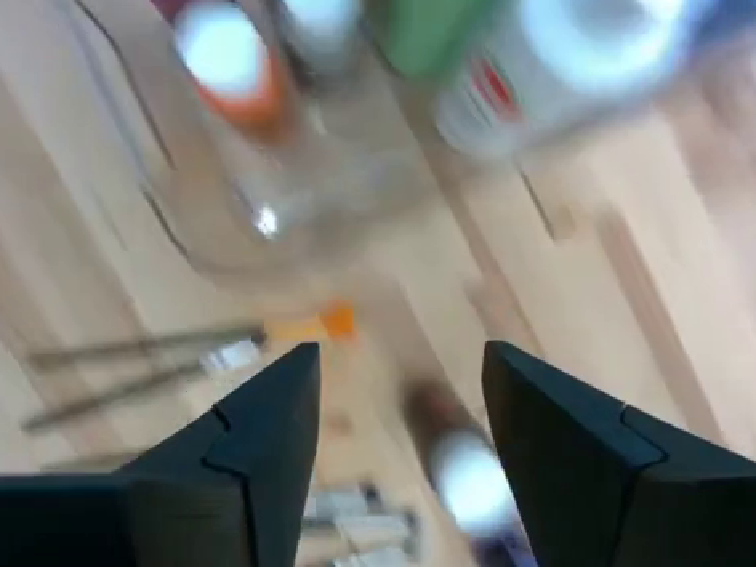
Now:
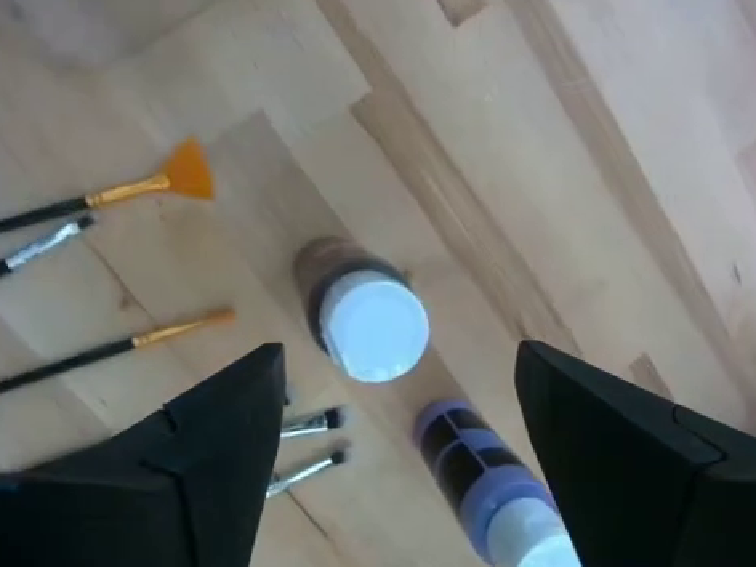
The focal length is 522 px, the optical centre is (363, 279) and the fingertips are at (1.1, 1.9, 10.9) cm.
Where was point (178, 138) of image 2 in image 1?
[335, 293]
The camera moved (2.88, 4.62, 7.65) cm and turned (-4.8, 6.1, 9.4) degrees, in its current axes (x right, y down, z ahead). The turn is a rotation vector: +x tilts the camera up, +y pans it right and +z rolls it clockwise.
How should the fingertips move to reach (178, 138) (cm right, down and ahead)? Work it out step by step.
Same point in image 1: (335, 293)
Lens distortion: small
With the camera's turn undone = (335, 293) rotated by (4.8, -6.1, -9.4) degrees = (278, 258)
Parallax in y = 258 - 138 = 120 px
Pixels from centre = 258 - 279 = -21 px
Depth = (focal length × move down - pixels from centre × move ahead) / parallax = (522 × 4.62 - (-21) × 7.65) / 120 = (2411.64 - (-160.65)) / 120 = 2572.29 / 120 = 21.4 cm
Right of the camera = (x - centre x) × depth / focal length = (178 - 363) × 21.4 / 522 = -7.6 cm
Down from the camera = (y - centre y) × depth / focal length = (138 - 279) × 21.4 / 522 = -5.8 cm
Offset = (right, down, depth) - fingertips = (-7.6, -5.8, 21.4) - (1.1, 1.9, 10.9) = (-8.7, -7.7, 10.5) cm
Between the fingers? no
